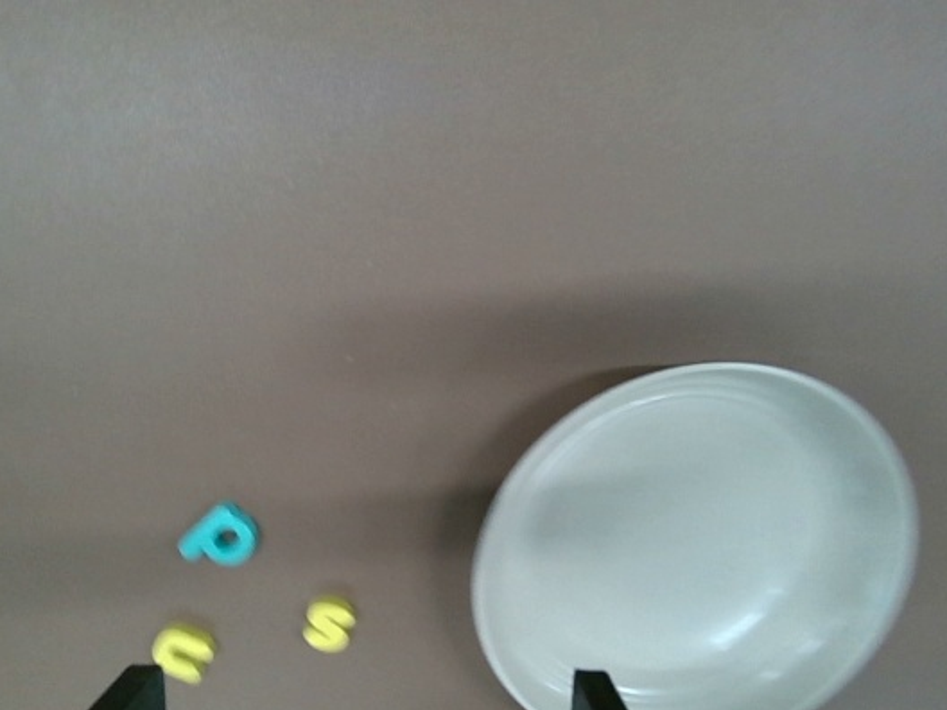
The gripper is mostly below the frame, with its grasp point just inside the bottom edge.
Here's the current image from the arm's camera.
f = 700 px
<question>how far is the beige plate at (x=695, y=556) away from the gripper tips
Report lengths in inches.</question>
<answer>around 8.5 inches</answer>
